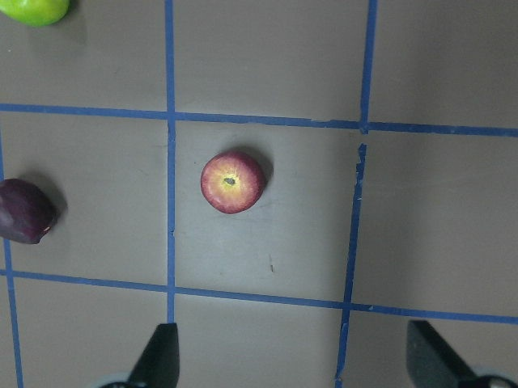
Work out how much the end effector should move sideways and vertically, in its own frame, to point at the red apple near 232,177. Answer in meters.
left by 0.042 meters, then up by 0.051 meters
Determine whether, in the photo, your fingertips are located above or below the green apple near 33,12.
below
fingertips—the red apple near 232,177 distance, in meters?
0.225 meters
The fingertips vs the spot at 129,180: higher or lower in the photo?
lower
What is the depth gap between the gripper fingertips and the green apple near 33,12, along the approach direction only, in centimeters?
21.6 centimeters
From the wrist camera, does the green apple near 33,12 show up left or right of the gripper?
left
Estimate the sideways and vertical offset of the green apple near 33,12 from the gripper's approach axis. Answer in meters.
left by 0.230 meters, then up by 0.208 meters
